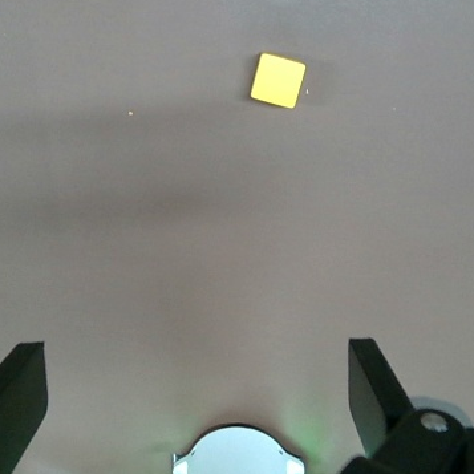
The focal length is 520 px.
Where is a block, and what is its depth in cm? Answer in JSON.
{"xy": [278, 81], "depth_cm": 56.1}
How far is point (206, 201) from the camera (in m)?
0.643
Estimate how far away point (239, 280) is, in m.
0.669
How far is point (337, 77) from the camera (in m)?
0.596
